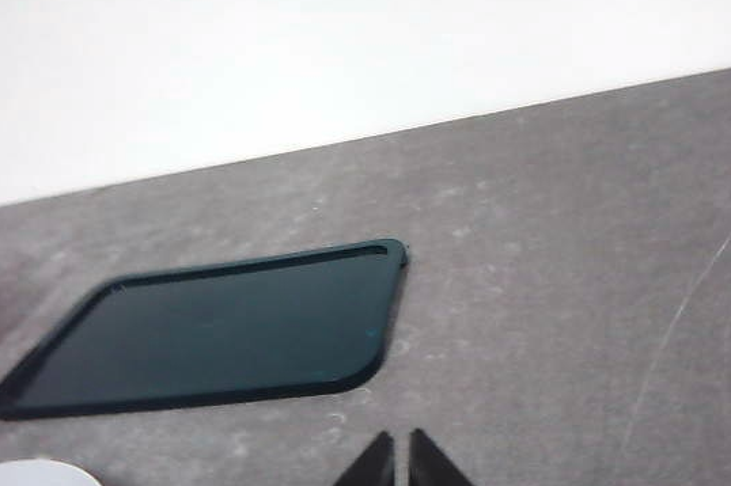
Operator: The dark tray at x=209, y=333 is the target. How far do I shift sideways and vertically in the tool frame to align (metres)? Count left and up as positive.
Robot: (+0.128, -0.097)
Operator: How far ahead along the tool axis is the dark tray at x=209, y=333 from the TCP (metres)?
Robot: 0.276
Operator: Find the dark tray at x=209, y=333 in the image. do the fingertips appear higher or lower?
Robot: lower
